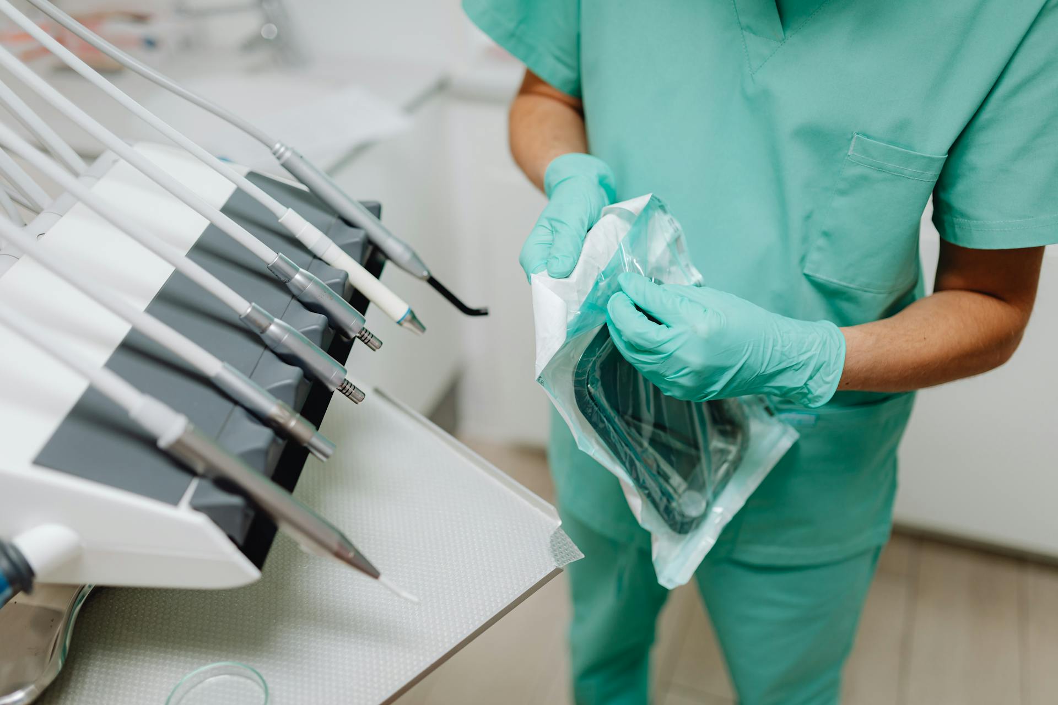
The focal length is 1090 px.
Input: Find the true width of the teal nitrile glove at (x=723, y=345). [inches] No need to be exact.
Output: ~3 inches
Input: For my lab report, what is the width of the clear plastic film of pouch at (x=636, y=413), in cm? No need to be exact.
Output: ~16 centimetres
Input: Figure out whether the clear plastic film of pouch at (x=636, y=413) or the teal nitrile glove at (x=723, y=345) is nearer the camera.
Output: the teal nitrile glove
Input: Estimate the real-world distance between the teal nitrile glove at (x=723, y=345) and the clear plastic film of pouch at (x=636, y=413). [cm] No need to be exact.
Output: ~14 centimetres
